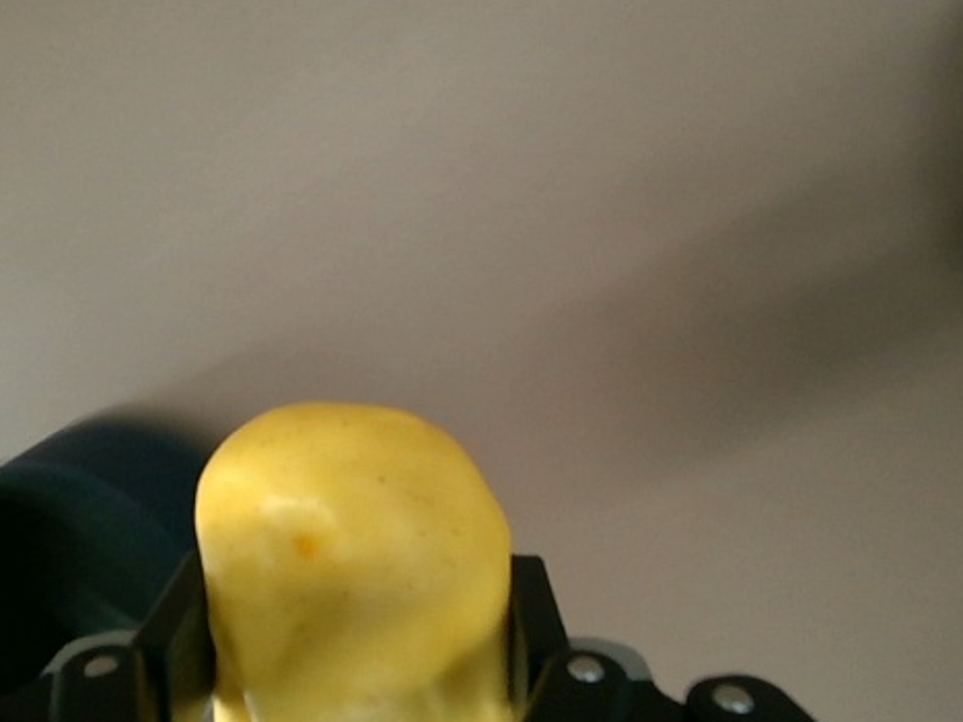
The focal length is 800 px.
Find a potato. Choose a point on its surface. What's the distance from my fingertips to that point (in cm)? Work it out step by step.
Where the fingertips would meet: at (370, 593), depth ≈ 16.4 cm
Potato: at (357, 548), depth ≈ 12.7 cm
Forward = object depth − fingertip depth = 12.7 − 16.4 = -3.7 cm
Right of the fingertips ≈ 0.0 cm
Down from the fingertips ≈ -2.1 cm
Straight-line distance = √(forward² + right² + down²) = √((-3.7)² + 0.0² + (-2.1)²) = 4.3 cm
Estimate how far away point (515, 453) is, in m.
0.392
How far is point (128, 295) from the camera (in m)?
0.429
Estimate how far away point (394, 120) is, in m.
0.365
